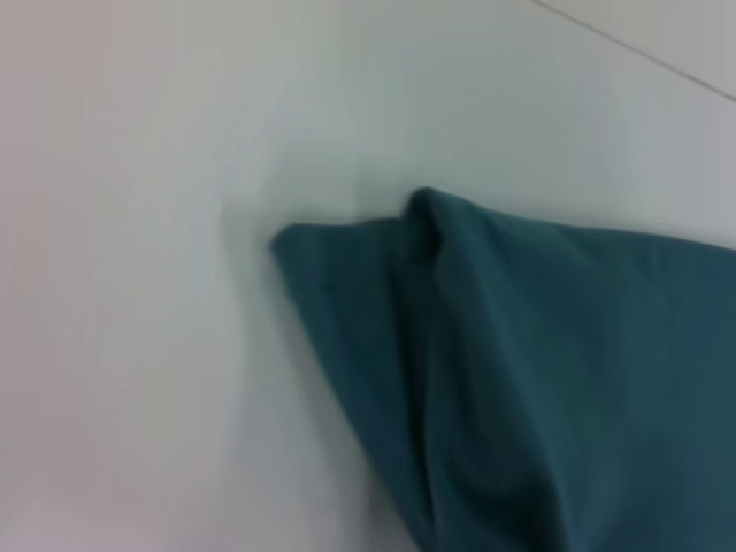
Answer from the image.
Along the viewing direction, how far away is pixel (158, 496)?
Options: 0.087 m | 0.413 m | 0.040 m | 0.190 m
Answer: 0.190 m
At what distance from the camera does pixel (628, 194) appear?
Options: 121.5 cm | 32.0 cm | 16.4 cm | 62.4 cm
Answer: 32.0 cm
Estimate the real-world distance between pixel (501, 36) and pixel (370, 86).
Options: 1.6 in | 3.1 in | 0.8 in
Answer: 3.1 in
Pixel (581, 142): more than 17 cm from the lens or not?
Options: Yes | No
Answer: Yes
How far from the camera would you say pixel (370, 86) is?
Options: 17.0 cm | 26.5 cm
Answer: 26.5 cm
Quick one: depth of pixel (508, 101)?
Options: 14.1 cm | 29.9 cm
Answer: 29.9 cm
